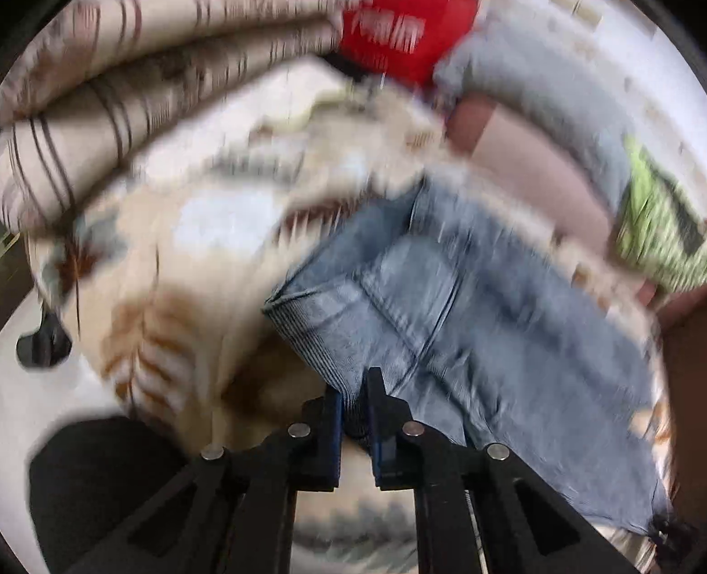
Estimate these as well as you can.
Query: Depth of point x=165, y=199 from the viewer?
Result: 21.0cm
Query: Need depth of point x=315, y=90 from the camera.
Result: 38.9cm
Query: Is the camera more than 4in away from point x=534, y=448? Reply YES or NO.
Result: YES
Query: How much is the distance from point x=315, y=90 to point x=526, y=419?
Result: 53.2cm
